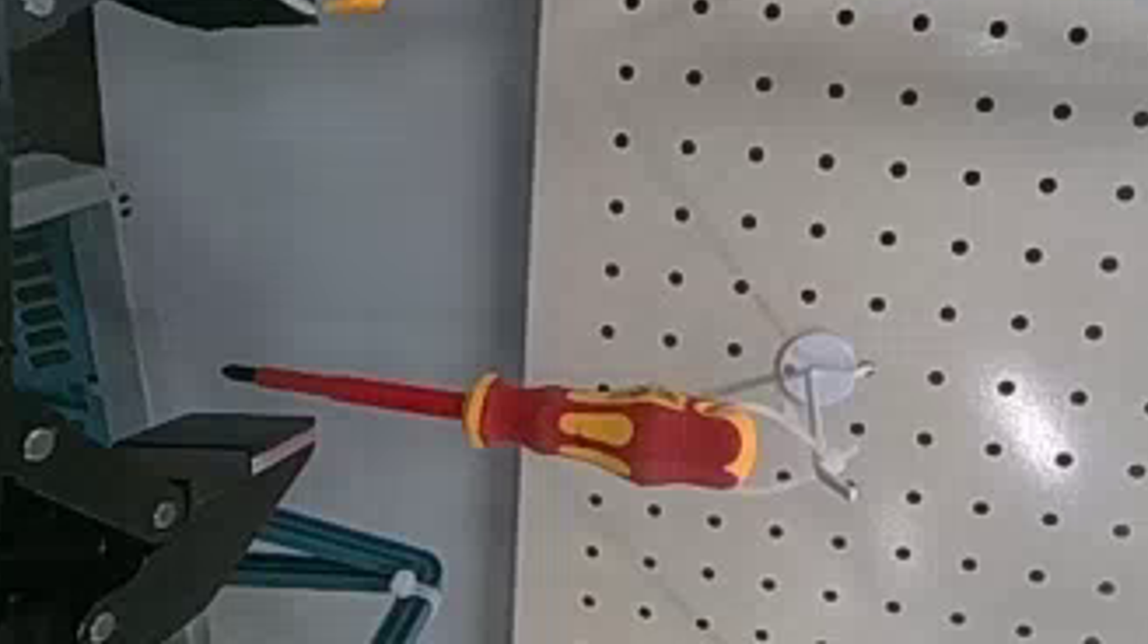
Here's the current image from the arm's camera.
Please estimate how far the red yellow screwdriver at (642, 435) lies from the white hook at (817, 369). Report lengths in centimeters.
11.2 cm.
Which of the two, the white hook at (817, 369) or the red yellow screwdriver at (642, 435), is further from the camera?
The white hook.
